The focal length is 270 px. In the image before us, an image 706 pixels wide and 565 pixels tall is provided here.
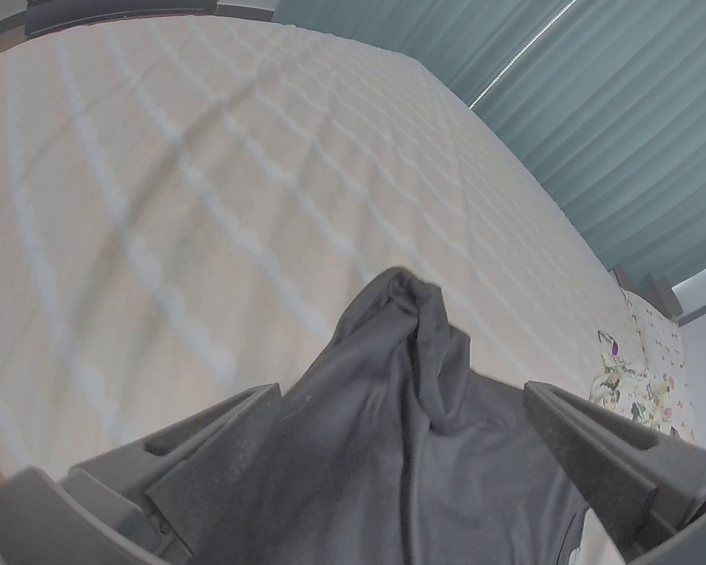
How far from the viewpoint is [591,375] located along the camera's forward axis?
0.39 metres

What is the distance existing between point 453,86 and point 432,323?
150.9 cm

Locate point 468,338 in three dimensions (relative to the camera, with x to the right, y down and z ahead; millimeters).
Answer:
(107, 55, 235)

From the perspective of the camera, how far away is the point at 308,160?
28.8 cm

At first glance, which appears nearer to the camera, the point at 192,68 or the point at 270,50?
the point at 192,68

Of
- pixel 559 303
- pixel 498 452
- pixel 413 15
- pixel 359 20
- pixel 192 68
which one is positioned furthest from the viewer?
pixel 359 20

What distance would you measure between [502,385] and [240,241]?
1.004ft

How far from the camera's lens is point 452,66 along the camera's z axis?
1.09m

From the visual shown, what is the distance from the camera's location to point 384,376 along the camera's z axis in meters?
0.21

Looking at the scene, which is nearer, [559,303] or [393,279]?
[393,279]

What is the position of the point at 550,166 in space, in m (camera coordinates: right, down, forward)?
(1.053, -0.620, 1.106)

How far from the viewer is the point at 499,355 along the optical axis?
29.3cm

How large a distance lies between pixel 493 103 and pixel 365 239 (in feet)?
4.62

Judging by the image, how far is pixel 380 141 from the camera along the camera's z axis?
38.9 centimetres

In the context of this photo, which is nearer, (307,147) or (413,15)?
(307,147)

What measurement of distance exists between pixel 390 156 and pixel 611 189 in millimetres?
1463

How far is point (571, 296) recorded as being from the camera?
50.5 centimetres

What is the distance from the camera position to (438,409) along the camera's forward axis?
196 mm

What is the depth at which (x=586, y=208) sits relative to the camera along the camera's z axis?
3.603ft

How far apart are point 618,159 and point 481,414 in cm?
156.2

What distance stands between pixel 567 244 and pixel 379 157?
2.474 ft

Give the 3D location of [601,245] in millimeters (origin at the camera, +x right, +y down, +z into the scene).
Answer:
(1464, -190, 1149)

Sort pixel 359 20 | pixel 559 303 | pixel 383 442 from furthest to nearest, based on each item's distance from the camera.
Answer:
pixel 359 20, pixel 559 303, pixel 383 442
